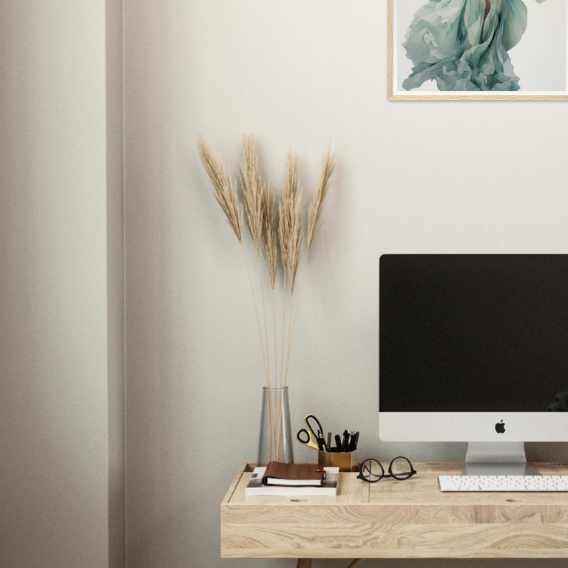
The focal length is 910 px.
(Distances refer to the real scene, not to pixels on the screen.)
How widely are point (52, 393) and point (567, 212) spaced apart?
1273 mm

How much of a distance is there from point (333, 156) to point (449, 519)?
89 cm

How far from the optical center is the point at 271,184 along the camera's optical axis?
7.32 ft

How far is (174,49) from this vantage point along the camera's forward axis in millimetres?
2232

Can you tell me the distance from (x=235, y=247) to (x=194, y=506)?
643 mm

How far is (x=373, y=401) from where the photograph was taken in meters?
2.23

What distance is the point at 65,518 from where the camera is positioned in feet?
7.01

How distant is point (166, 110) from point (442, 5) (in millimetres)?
715

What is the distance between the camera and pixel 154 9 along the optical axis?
2234 millimetres

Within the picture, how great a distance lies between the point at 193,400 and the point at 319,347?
0.33 metres

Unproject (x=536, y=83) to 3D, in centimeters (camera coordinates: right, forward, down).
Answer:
(61, 215, -48)

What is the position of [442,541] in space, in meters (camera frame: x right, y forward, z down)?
(0.32, 1.84, 0.52)

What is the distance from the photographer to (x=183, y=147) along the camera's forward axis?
88.4 inches

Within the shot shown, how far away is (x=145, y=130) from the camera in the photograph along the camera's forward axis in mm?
2252

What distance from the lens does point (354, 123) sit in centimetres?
220

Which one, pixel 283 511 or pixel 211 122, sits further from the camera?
pixel 211 122

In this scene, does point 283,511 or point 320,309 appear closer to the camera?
point 283,511

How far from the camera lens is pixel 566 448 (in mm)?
2179

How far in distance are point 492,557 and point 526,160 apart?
0.93 metres

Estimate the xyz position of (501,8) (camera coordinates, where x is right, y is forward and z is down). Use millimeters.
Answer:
(523, 2145, -664)
